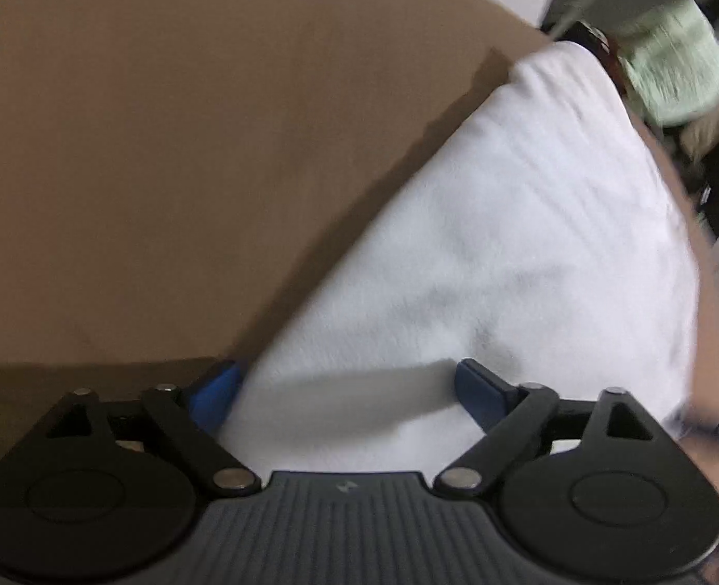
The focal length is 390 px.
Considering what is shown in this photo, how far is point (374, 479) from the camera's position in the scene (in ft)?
0.219

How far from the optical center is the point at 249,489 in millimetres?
64

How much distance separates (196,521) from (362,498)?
2.9cm

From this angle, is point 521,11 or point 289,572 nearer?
point 289,572

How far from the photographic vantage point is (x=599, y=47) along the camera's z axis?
3.106 ft

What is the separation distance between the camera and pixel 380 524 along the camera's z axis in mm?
56

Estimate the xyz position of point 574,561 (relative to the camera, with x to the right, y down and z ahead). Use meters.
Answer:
(0.035, 0.043, 0.043)

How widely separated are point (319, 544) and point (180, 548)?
23mm

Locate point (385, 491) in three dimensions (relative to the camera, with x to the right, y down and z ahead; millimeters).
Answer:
(5, 36, 64)

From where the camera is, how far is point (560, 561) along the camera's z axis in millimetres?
44

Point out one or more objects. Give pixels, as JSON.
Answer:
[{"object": "white fleece garment", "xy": [521, 246]}, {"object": "brown table", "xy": [142, 152]}, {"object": "pale green garment", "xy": [677, 79]}]

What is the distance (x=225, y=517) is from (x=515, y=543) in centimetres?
4.8

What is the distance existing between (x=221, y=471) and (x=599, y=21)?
4.633ft

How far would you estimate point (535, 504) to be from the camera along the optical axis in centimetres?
5.6

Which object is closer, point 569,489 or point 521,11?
point 569,489

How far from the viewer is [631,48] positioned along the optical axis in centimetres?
90.5

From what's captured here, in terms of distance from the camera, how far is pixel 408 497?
0.062 m
